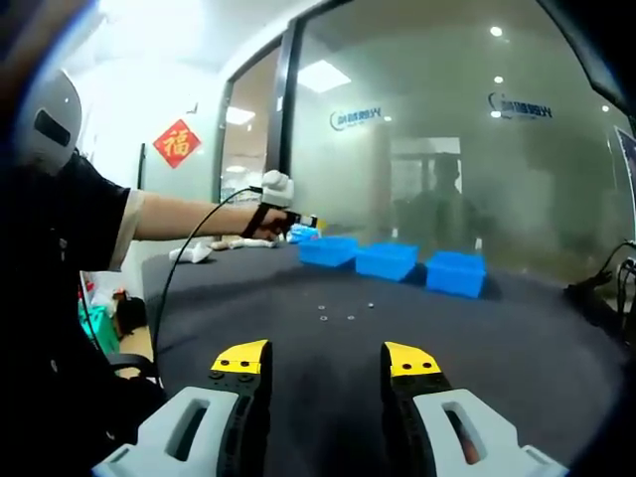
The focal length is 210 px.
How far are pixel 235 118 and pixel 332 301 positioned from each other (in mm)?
1797

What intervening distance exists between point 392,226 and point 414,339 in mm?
537

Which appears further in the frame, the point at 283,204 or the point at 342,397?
the point at 283,204

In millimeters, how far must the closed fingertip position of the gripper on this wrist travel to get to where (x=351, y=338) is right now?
112

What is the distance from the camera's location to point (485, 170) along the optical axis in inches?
18.50

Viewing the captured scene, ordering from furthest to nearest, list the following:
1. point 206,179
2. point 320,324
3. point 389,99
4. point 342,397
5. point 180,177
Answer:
1. point 206,179
2. point 180,177
3. point 389,99
4. point 320,324
5. point 342,397

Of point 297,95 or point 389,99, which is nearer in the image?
point 389,99

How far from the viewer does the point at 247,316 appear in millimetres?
262

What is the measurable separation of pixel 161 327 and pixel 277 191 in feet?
1.106

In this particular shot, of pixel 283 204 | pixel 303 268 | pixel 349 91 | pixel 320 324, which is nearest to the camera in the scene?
pixel 320 324

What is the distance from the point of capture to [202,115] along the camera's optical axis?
1.346 m

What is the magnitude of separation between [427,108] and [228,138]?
5.343 ft

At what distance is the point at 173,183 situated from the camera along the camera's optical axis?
132.0 centimetres

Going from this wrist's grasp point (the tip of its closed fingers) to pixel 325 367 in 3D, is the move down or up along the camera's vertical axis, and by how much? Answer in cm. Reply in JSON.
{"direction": "down", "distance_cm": 6.0}

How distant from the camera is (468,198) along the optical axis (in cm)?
52.2

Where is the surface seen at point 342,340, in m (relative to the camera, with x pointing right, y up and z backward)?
(0.016, -0.108, -0.220)

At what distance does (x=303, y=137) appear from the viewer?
3.015ft

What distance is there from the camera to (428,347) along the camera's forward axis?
0.640ft

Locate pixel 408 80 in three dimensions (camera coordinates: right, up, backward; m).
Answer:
(0.297, 0.601, -0.553)

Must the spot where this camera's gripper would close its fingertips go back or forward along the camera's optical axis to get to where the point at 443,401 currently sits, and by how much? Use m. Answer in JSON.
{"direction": "back", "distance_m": 0.077}

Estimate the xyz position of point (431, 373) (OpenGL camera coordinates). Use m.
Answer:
(0.045, -0.055, -0.070)

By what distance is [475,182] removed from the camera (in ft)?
1.635

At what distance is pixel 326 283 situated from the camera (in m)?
0.410

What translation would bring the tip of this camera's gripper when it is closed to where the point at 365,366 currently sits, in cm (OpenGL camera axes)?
(2.4, -6.1, -4.8)

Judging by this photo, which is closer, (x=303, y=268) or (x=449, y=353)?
(x=449, y=353)

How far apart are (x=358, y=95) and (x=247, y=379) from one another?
0.932 m

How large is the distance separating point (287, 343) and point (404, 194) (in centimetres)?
60.8
